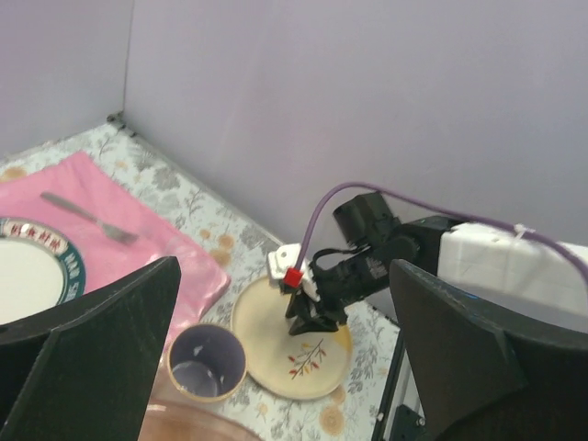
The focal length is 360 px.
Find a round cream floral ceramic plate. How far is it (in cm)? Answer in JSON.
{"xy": [305, 367], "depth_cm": 54.7}
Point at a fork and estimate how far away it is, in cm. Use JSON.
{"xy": [113, 231], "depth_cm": 55.8}
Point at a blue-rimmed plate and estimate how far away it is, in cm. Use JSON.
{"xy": [41, 265], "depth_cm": 47.5}
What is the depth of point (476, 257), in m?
0.344
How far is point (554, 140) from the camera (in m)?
0.449
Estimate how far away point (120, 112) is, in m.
0.758
